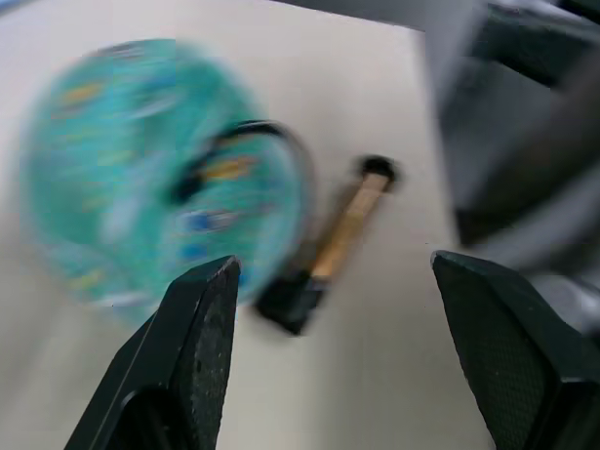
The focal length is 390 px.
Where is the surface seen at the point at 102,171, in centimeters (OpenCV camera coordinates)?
(-9.7, -2.6, 18.7)

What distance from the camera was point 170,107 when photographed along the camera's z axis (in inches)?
9.12

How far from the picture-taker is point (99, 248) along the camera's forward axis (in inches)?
7.06

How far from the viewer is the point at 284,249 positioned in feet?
0.85

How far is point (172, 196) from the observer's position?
233 mm

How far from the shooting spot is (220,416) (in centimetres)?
7.6

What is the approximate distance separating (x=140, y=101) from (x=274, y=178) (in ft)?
0.32

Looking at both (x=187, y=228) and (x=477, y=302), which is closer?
(x=477, y=302)

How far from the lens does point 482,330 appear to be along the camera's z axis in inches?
3.03

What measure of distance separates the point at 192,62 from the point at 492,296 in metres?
0.23

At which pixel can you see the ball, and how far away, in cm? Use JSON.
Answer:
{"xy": [135, 181], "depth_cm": 20.9}

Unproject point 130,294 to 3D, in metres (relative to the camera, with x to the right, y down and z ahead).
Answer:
(-0.082, 0.033, 0.184)

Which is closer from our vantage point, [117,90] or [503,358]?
[503,358]

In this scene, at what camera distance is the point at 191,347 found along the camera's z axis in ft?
0.21

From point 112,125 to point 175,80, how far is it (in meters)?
0.06

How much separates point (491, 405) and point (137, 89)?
213 millimetres

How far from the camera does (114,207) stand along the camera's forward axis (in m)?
0.19

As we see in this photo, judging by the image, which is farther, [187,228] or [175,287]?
[187,228]
